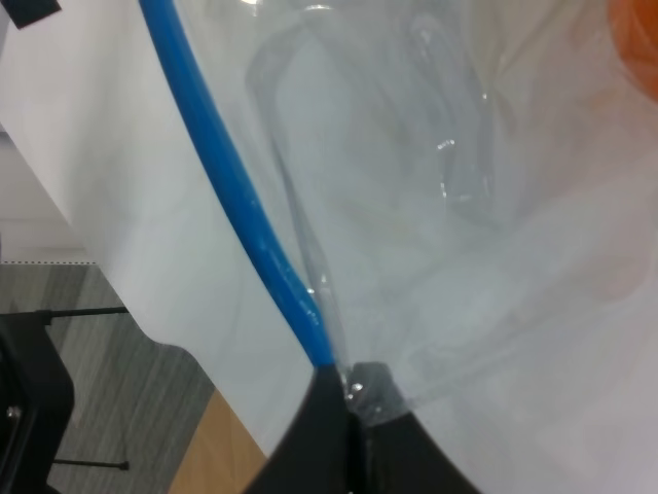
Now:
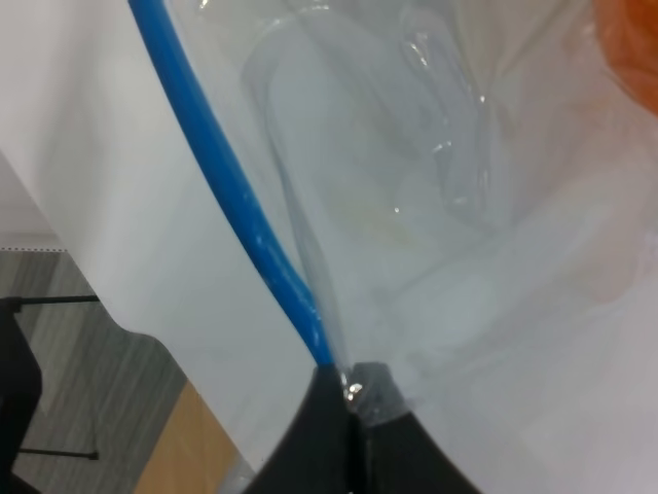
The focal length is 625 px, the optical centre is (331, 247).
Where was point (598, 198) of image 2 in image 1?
[623, 197]
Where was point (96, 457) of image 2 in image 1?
[126, 467]
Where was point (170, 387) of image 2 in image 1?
[198, 395]
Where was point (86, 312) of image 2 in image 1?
[115, 323]
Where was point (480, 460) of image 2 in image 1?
[510, 464]
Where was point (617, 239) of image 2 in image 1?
[643, 238]
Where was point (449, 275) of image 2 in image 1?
[473, 278]
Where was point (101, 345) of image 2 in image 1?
[129, 355]
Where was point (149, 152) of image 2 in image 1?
[173, 165]
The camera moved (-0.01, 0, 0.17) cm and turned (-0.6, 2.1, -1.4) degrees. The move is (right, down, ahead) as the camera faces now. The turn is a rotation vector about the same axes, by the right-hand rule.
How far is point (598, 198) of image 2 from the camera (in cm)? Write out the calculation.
Same point in image 1: (623, 197)
Lens distortion: small
With the camera's turn undone = (623, 197) rotated by (0.6, -2.1, 1.4) degrees = (597, 198)
Shift in x = 597 − 598 = -1 px, too small to triangulate
Depth by eye ≈ 21.6 cm
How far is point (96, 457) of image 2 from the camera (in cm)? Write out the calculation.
Same point in image 1: (126, 467)
Lens distortion: small
With the camera's turn undone = (126, 467) rotated by (0.6, -2.1, 1.4) degrees = (96, 457)
Shift in x = 96 − 96 = 0 px, too small to triangulate
Depth by eye ≈ 174.1 cm
